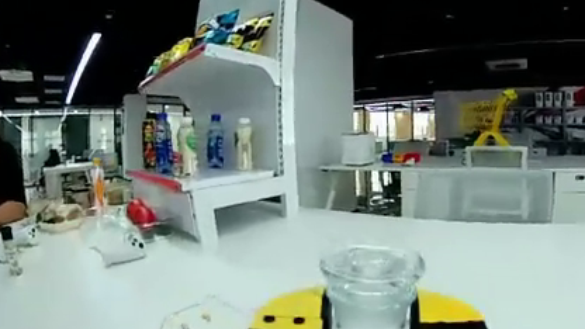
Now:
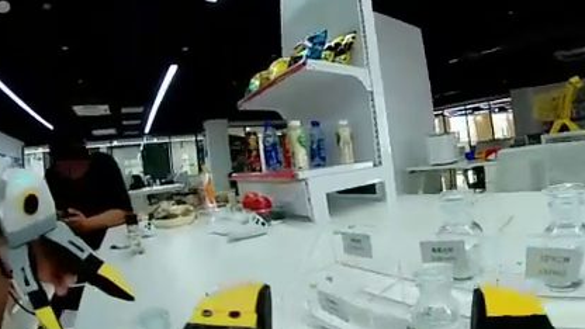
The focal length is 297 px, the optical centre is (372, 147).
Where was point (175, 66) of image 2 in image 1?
[98, 35]
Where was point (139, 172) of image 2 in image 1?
[58, 146]
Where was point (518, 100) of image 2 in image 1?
[441, 102]
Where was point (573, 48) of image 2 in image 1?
[506, 59]
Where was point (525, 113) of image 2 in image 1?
[448, 116]
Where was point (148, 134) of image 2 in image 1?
[69, 105]
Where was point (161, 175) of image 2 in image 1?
[77, 151]
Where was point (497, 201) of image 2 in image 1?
[415, 233]
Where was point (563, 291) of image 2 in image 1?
out of view
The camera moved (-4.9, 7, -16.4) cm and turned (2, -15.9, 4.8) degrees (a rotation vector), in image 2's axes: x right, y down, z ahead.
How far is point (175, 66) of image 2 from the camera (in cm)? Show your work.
In image 1: (98, 35)
Lens distortion: too large to triangulate
Estimated depth ~ 382.2 cm
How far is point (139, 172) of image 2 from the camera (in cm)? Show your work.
In image 1: (58, 146)
Lens distortion: too large to triangulate
Estimated depth ~ 504.3 cm
